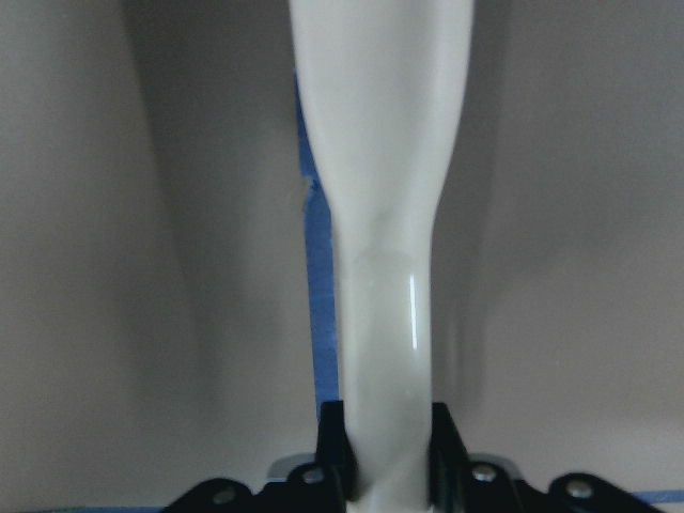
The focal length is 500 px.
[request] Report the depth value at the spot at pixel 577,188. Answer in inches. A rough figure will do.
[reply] Around 7 inches.
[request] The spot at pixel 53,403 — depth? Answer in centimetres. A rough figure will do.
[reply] Depth: 21 centimetres.
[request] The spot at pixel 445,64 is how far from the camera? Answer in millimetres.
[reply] The spot at pixel 445,64 sits about 119 millimetres away.
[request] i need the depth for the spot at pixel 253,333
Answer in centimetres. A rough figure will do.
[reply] 20 centimetres from the camera.
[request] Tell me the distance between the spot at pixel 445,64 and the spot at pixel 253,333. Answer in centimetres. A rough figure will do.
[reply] 13 centimetres
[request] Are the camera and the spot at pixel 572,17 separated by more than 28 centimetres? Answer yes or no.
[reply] no
